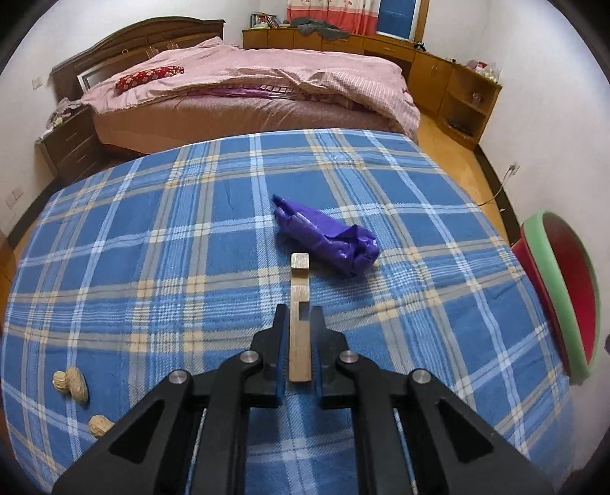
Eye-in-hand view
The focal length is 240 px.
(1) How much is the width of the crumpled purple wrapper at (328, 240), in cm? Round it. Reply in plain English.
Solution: The width of the crumpled purple wrapper at (328, 240) is 3 cm.
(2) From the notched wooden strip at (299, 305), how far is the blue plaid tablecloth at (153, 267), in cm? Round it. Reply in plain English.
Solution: From the notched wooden strip at (299, 305) to the blue plaid tablecloth at (153, 267) it is 11 cm.
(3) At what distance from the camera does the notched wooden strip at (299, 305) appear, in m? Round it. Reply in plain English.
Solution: Looking through the camera, the notched wooden strip at (299, 305) is about 0.13 m away.
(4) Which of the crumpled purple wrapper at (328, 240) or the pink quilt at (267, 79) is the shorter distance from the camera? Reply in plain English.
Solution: When the crumpled purple wrapper at (328, 240) and the pink quilt at (267, 79) are compared by distance to the camera, the closer is the crumpled purple wrapper.
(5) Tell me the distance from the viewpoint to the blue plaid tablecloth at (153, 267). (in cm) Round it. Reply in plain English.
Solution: The blue plaid tablecloth at (153, 267) lies at roughly 14 cm from the camera.
